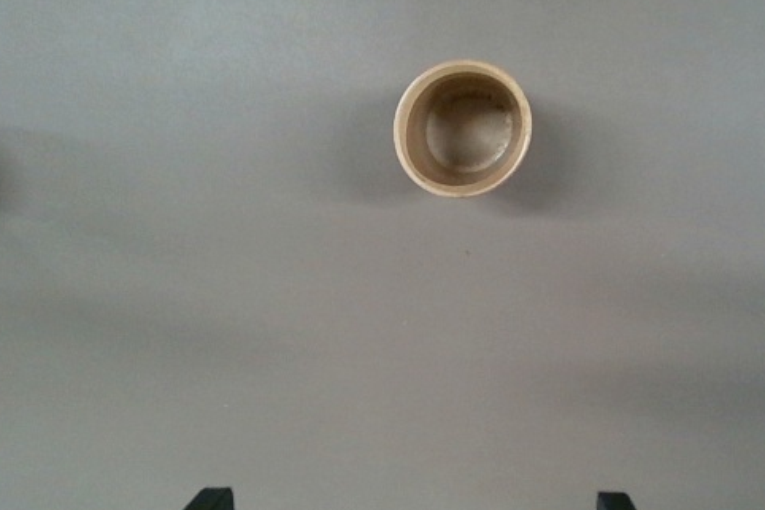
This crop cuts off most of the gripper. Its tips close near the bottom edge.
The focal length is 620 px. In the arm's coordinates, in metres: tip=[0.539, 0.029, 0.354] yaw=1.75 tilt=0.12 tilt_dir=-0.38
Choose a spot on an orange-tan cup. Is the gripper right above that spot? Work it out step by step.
Orange-tan cup: at (464, 131)
Where the gripper would land: (473, 259)
Error right in the image ≈ -0.007 m
Error up in the image ≈ 0.104 m
Image right, in the arm's axes = (cos(yaw), sin(yaw)) = (cos(1.75), sin(1.75)) = (-0.178, 0.984)
Image up, in the arm's axes = (-sin(yaw), cos(yaw)) = (-0.984, -0.178)
Move = error right × image right + error up × image up = -0.007 × (-0.178, 0.984) + 0.104 × (-0.984, -0.178) = (-0.101, -0.025) m
New position = tip + move = (0.539, 0.029) + (-0.101, -0.025) = (0.438, 0.004) m
Distance to move = √((-0.101)² + (-0.025)²) = 0.104 m
Lined up (within 0.02 m)? 0.104 ≥ 0.02, so no
